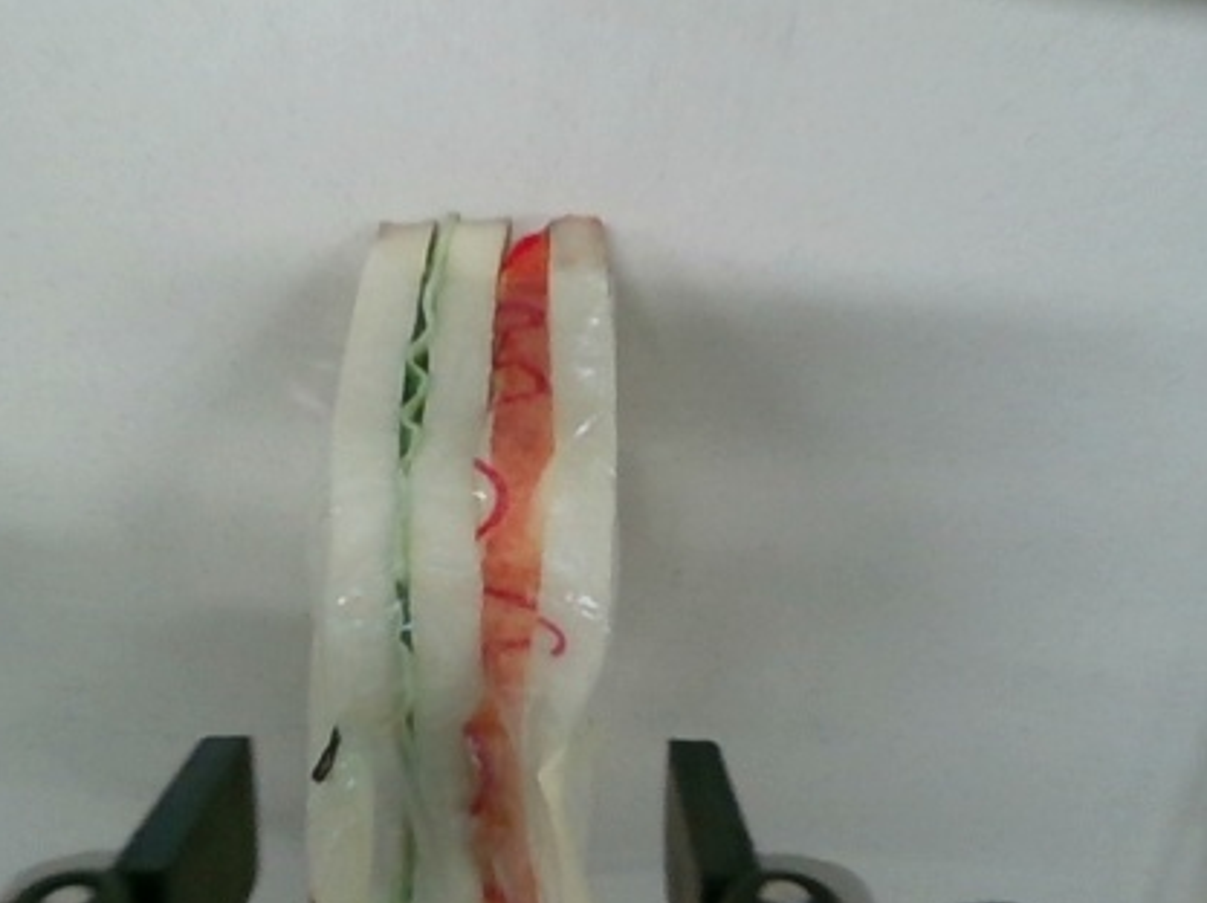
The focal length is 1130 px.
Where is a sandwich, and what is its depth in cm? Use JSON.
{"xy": [476, 638], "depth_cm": 17.7}
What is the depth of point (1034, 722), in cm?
26.8
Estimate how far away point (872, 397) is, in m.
0.24
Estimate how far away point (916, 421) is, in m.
0.24
